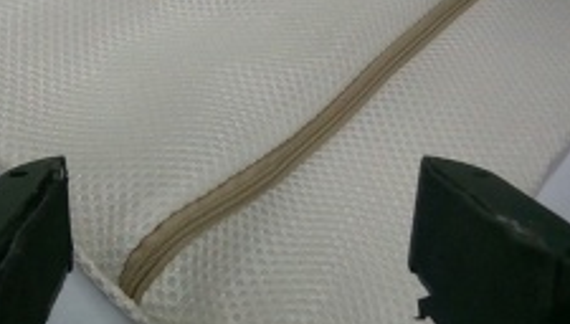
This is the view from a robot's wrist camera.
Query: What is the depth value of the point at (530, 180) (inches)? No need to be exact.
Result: 9 inches
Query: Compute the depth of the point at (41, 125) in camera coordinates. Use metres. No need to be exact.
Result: 0.19 metres
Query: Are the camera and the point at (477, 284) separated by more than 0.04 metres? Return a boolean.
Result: True
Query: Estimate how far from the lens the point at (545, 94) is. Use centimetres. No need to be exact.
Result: 27 centimetres
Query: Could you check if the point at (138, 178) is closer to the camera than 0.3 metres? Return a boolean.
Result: True
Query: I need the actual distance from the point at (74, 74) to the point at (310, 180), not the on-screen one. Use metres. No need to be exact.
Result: 0.10 metres
